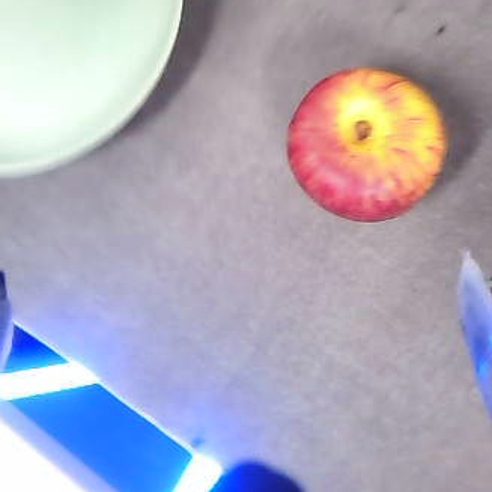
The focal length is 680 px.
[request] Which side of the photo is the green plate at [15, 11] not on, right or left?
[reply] right
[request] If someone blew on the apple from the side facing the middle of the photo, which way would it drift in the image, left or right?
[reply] right
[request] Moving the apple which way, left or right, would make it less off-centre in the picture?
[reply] left
